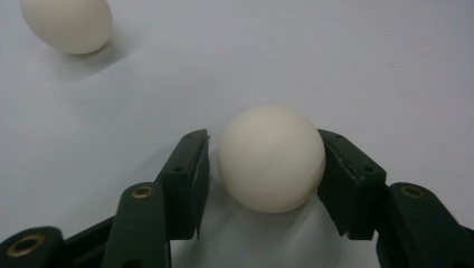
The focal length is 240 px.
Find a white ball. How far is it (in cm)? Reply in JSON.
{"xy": [272, 155], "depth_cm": 6.6}
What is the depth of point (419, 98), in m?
0.14
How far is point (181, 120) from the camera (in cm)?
12.2
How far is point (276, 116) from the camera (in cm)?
7.2
